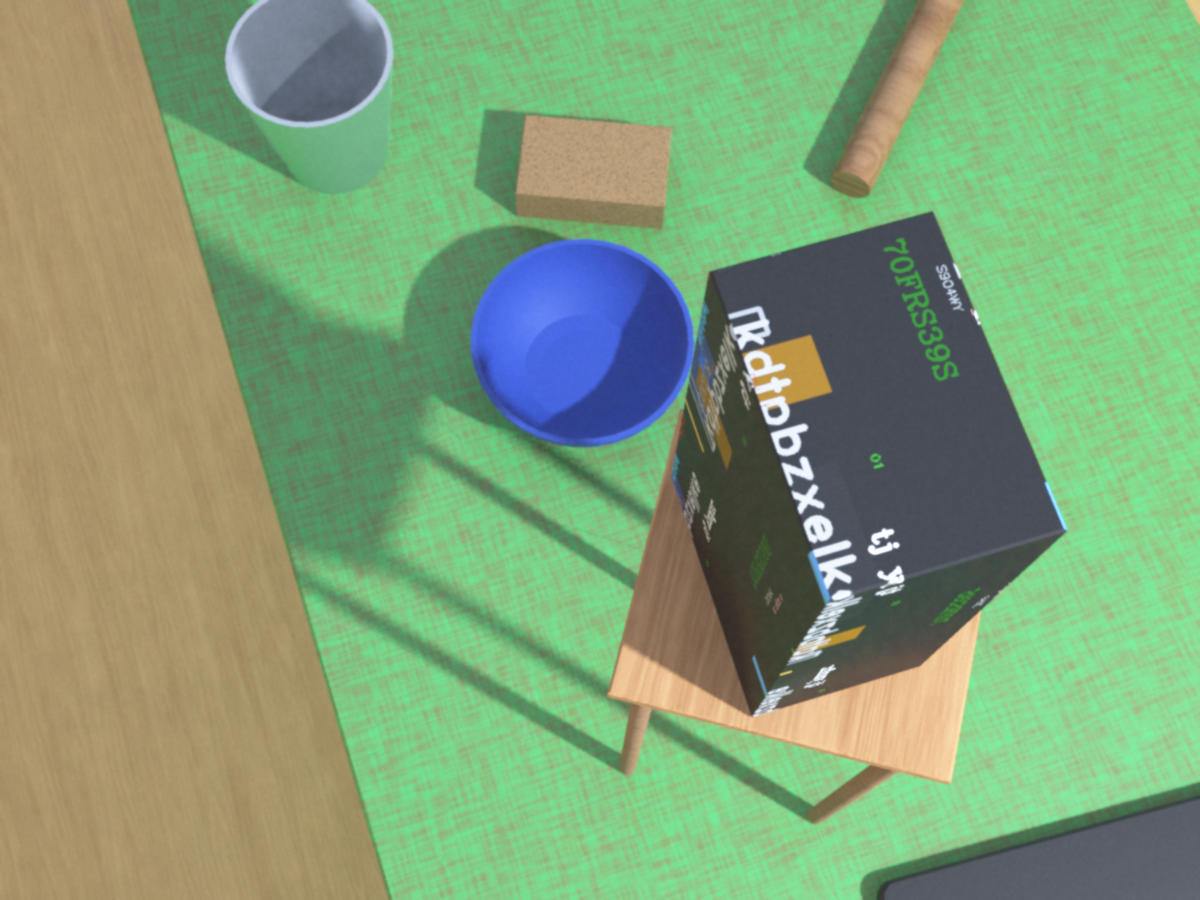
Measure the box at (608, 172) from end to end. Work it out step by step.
Actual span ≈ 8.4 cm
Edge pixels: (519, 165), (666, 178)
Span in the image = √((666 - 519)² + (178 - 165)²) = 148 px
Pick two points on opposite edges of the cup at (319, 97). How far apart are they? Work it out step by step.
Actual span ≈ 8.2 cm
Edge pixels: (238, 97), (390, 97)
Span in the image = 390 - 238 = 152 px
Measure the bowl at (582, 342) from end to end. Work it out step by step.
Actual span ≈ 11.7 cm
Edge pixels: (506, 267), (658, 418)
Span in the image = √((658 - 506)² + (418 - 267)²) = 214 px
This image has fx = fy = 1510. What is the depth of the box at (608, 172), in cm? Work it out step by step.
Distance = focal length · actual span / span in the image = 1510 · 8.4 / 148 = 85.7 cm
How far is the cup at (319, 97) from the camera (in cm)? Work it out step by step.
Distance = focal length · actual span / span in the image = 1510 · 8.2 / 152 = 81.5 cm
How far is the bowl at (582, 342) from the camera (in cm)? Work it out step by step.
Distance = focal length · actual span / span in the image = 1510 · 11.7 / 214 = 82.6 cm
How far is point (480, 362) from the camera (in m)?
0.811
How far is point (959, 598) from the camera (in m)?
0.424
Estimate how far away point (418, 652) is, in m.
0.799
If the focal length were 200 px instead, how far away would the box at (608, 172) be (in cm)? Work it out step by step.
Distance = focal length · actual span / span in the image = 200 · 8.4 / 148 = 11.4 cm
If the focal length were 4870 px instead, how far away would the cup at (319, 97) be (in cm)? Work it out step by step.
Distance = focal length · actual span / span in the image = 4870 · 8.2 / 152 = 262.7 cm
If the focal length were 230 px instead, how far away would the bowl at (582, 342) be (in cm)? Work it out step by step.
Distance = focal length · actual span / span in the image = 230 · 11.7 / 214 = 12.6 cm
